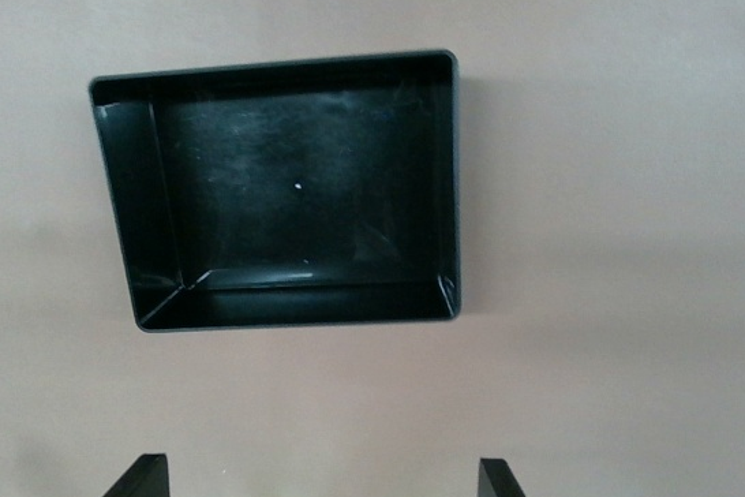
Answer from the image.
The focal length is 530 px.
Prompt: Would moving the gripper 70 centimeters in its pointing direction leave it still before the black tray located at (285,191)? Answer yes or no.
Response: no

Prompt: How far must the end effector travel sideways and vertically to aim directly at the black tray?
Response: 7.0 centimeters left and 10.6 centimeters up

